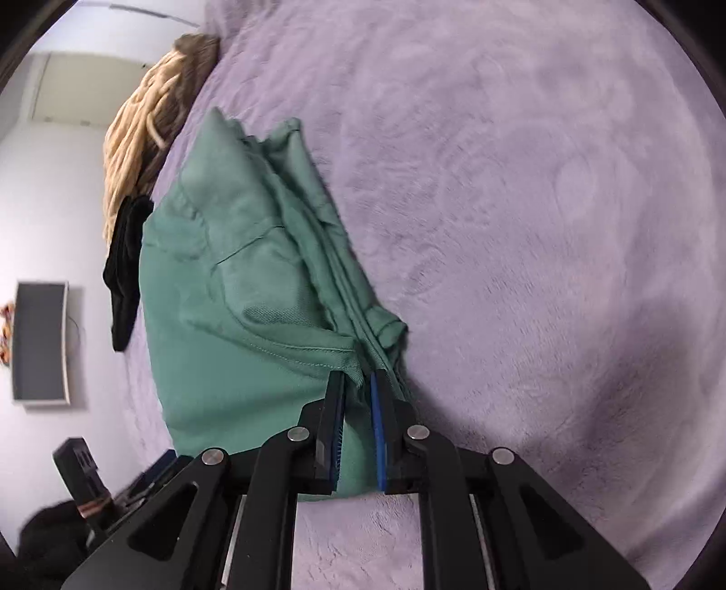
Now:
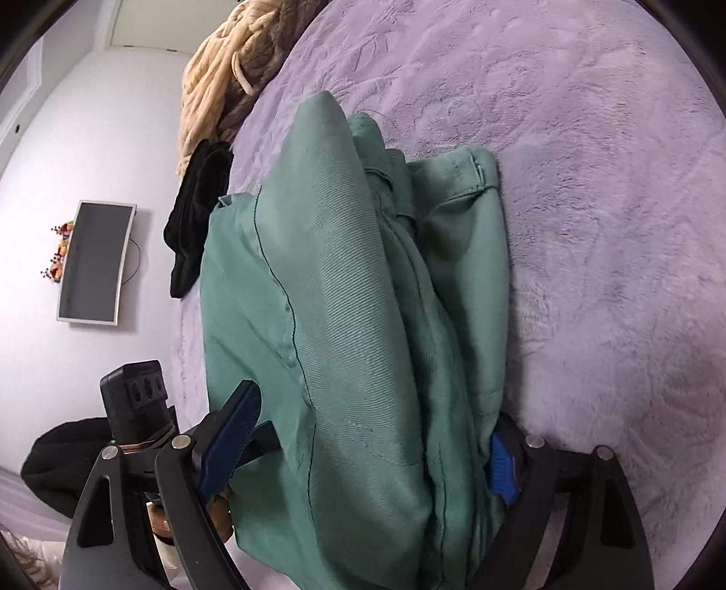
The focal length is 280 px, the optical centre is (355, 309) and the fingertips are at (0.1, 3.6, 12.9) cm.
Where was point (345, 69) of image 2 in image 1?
[228, 109]
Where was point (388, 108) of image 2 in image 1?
[251, 122]
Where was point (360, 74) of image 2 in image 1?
[237, 110]
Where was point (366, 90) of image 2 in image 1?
[240, 118]
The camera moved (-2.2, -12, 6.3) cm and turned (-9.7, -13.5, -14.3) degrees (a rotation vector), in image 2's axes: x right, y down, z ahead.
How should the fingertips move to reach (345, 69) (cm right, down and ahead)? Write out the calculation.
Same point in image 1: (228, 109)
Lens distortion: too large to triangulate
Estimated depth: about 18.8 cm
Right of the camera: about -0.9 cm
Down from the camera: about -22.3 cm
From the fingertips = (right, down, depth) - fingertips = (-0.9, -22.3, 18.8) - (0.1, 3.6, 12.9) = (-1.0, -25.9, 5.9) cm
Is that point where the fingertips would close? no
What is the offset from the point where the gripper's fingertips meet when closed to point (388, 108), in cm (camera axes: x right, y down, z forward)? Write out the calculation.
Same point in image 1: (251, 122)
Lens distortion: too large to triangulate
Estimated depth: about 14.5 cm
Right of the camera: about 2.1 cm
Down from the camera: about -13.0 cm
From the fingertips = (right, down, depth) - fingertips = (2.1, -13.0, 14.5) - (0.1, 3.6, 12.9) = (2.0, -16.6, 1.6) cm
Is that point where the fingertips would close? no
